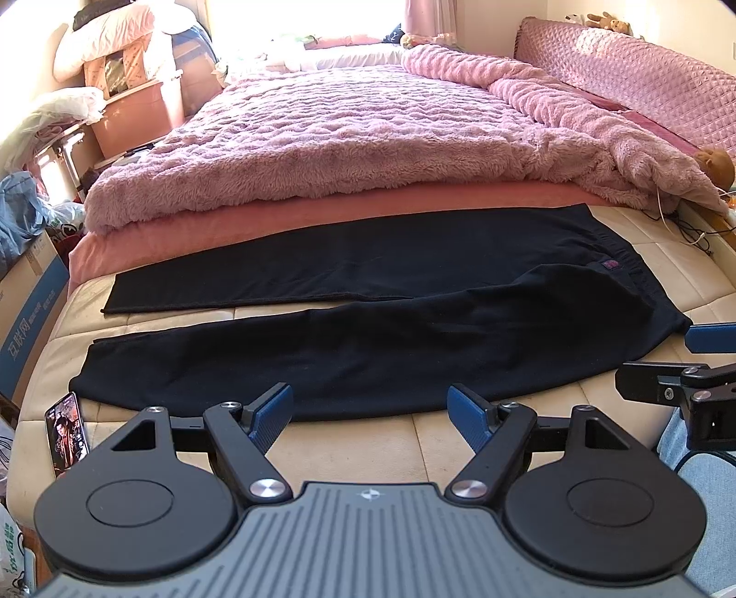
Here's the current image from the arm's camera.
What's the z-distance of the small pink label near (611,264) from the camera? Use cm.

Depth: 43.7cm.

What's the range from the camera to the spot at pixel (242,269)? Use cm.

Around 48.8cm.

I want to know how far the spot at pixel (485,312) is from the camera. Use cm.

39.0cm or so.

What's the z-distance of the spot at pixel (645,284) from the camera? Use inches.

16.2in from the camera.

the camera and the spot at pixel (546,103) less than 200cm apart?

yes

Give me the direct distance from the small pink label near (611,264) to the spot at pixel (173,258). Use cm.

Around 75.2cm, point to point.

